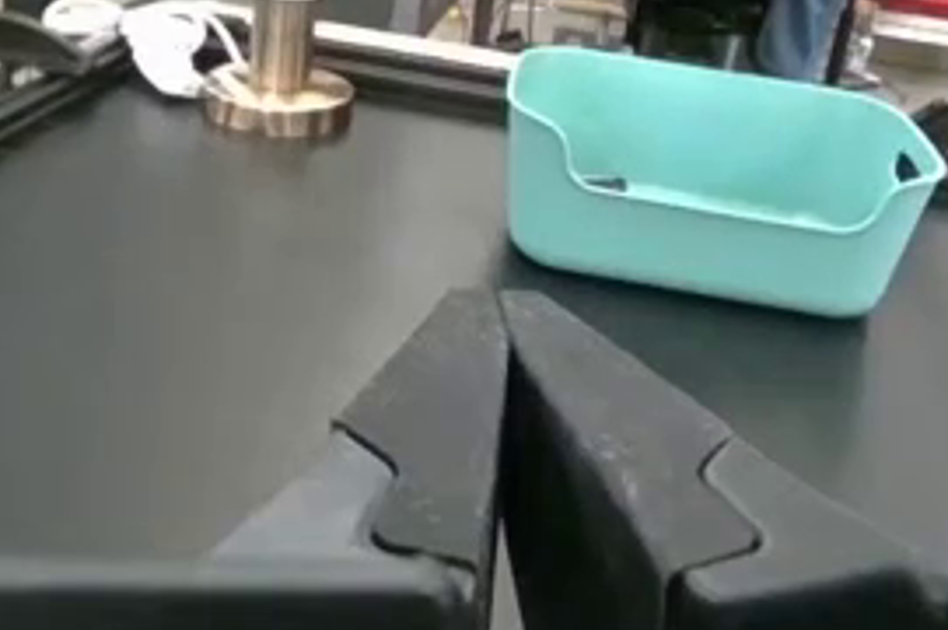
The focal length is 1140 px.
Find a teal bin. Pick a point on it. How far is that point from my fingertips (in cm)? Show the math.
Where the fingertips would meet: at (501, 353), depth ≈ 11.0 cm
Teal bin: at (785, 162), depth ≈ 71.8 cm
Forward = object depth − fingertip depth = 71.8 − 11.0 = 60.8 cm
Right of the fingertips ≈ 23.6 cm
Down from the fingertips ≈ -1.4 cm
Total distance = √(forward² + right² + down²) = √(60.8² + 23.6² + (-1.4)²) = 65.2 cm
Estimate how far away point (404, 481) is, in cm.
6.7
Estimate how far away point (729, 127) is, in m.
0.72
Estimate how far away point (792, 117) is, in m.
0.71
